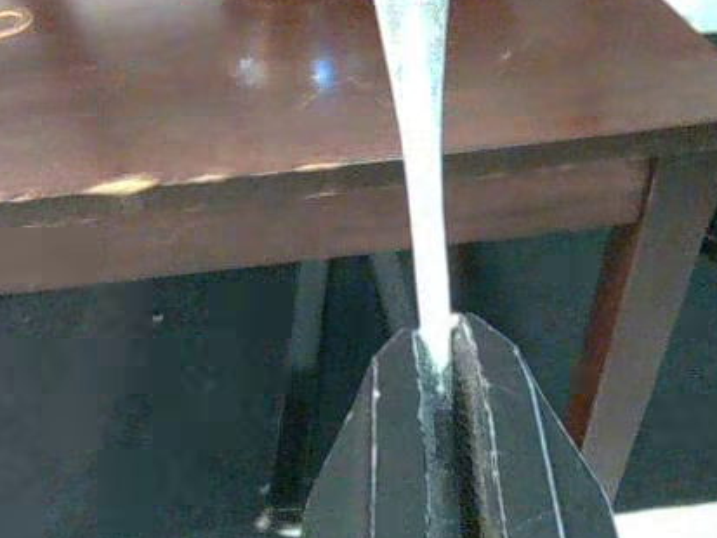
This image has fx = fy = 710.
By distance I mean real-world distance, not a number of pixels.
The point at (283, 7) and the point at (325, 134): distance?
about 6.1 in
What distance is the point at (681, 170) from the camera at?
about 14.0 in
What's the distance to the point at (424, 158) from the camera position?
about 4.3 in
